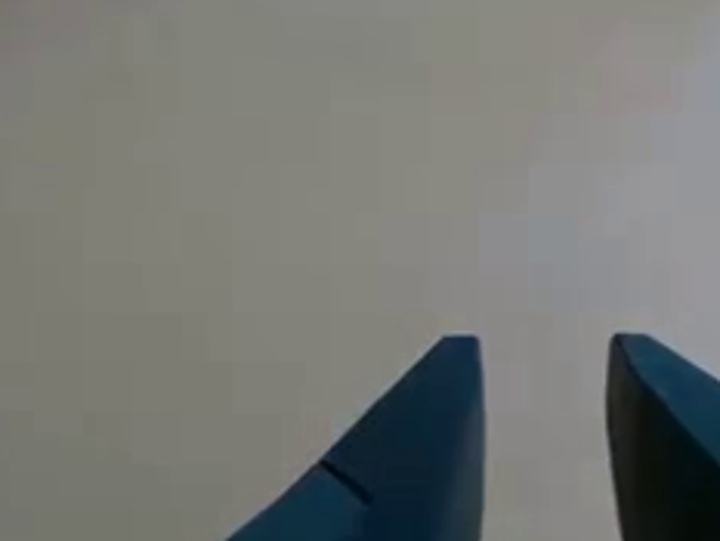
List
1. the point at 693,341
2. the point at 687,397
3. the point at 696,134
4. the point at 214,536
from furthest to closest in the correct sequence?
the point at 696,134 > the point at 693,341 > the point at 214,536 > the point at 687,397

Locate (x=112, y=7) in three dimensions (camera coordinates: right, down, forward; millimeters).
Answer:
(-76, -83, 323)

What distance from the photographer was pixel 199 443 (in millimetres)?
221

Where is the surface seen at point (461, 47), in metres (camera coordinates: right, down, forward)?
(0.035, -0.074, 0.332)

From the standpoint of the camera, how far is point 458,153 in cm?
29.6

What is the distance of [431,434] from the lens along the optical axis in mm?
80

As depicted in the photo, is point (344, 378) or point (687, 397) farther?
point (344, 378)

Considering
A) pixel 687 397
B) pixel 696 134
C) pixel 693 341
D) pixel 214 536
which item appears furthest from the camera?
pixel 696 134

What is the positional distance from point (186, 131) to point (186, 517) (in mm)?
119

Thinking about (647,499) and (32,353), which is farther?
(32,353)

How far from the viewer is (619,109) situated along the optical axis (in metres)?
0.321

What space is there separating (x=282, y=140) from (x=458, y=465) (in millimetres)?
221

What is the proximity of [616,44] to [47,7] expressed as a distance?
18.8 centimetres

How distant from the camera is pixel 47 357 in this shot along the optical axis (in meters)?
0.232

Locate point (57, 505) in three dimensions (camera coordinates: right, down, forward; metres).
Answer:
(-0.059, 0.046, 0.208)

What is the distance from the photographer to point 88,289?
0.807 ft

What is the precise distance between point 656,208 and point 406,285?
85mm

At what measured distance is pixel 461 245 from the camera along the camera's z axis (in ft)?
0.885

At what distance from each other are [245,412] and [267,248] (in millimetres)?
50

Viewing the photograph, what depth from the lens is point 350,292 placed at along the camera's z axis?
10.01 inches

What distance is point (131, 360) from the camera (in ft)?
0.766

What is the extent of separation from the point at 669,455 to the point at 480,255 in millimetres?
185

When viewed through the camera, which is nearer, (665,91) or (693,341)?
(693,341)
